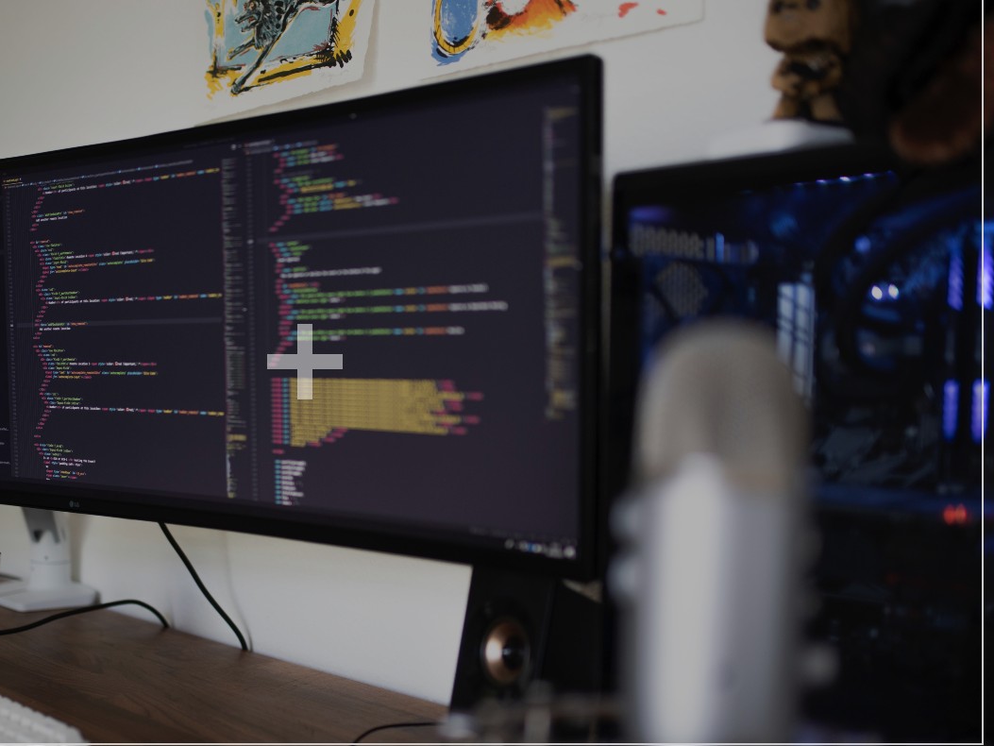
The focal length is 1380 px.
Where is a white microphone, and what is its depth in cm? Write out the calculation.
Pixel: (716, 541)
Endpoints: (708, 740), (724, 321)
Span in pixels = √((724 − 708)² + (740 − 321)²) = 419 px
Physical span ≈ 23.4 cm
Distance from the camera = focal length × physical span / span in pixels = 1380 × 23.4 / 419 = 77.1 cm
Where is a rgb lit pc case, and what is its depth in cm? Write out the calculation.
Pixel: (860, 378)
Endpoints: (762, 158), (966, 737)
Span in pixels = √((966 − 762)² + (737 − 158)²) = 614 px
Physical span ≈ 43.9 cm
Distance from the camera = focal length × physical span / span in pixels = 1380 × 43.9 / 614 = 98.7 cm
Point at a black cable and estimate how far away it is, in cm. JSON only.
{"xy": [82, 612], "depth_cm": 165.3}
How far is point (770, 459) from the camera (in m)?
0.757
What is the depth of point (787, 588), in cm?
75.0
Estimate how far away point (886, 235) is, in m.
0.991
